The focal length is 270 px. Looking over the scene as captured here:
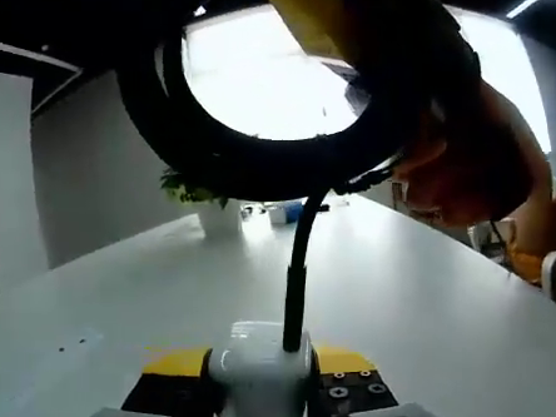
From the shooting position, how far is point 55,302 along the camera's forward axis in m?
0.346

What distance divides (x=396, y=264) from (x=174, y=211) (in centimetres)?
211.2

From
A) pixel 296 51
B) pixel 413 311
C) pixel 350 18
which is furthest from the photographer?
pixel 296 51

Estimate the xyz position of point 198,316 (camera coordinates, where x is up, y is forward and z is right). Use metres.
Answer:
(-0.134, 0.299, -0.098)

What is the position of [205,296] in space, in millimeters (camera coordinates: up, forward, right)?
(-129, 365, -105)

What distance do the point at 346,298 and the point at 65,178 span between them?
314.0 cm

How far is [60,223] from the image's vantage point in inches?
90.47

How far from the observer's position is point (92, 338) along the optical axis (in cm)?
23.7

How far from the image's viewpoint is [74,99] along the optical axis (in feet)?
7.044

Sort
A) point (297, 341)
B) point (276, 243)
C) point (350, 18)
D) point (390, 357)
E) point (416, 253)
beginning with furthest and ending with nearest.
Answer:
point (276, 243) → point (416, 253) → point (390, 357) → point (297, 341) → point (350, 18)

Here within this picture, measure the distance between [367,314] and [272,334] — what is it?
194mm

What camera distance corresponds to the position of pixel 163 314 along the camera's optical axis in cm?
30.7

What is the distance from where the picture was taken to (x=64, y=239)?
91.11 inches

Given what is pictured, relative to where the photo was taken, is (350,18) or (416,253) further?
(416,253)

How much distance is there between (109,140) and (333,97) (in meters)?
2.115

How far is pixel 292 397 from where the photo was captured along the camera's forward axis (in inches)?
3.21

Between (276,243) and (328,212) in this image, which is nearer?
(276,243)

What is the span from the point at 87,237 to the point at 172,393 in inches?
118.11

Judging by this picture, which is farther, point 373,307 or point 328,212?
point 328,212

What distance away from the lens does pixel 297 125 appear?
6.756 ft

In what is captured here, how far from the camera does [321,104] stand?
2.020 metres

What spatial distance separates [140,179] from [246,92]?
1219 millimetres

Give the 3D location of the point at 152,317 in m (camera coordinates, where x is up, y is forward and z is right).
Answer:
(-0.144, 0.301, -0.166)
